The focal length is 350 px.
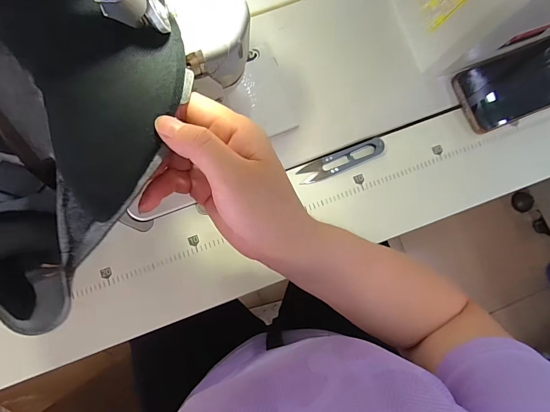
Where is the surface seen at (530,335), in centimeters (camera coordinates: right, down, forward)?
(84.9, 43.2, 119.4)

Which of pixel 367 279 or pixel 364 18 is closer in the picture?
pixel 367 279

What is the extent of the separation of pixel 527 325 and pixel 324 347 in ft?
4.127

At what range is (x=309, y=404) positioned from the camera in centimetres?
22.4

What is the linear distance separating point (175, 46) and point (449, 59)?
30.2cm

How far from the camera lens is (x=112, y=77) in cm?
19.8

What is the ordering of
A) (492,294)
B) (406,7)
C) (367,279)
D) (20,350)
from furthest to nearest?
(492,294), (406,7), (20,350), (367,279)

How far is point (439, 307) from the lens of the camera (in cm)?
30.4

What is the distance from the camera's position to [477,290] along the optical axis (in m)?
1.169

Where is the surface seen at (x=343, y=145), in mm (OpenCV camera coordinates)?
(78, -69, 406)

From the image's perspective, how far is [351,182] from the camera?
403mm

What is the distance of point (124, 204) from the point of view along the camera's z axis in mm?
191

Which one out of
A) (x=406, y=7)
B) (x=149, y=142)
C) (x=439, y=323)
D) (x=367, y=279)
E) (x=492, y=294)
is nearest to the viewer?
(x=149, y=142)

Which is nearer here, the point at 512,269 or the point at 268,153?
the point at 268,153

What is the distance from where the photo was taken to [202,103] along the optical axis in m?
0.213

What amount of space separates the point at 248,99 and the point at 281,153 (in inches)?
2.73

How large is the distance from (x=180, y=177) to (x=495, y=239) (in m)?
1.306

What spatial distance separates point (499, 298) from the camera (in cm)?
118.4

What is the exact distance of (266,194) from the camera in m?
0.200

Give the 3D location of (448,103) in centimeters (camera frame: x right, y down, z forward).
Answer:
(20.2, -12.0, 42.1)

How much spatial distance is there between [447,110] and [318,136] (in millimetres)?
157

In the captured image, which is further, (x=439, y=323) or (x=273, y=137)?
(x=273, y=137)

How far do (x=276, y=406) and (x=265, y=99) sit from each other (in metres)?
0.300
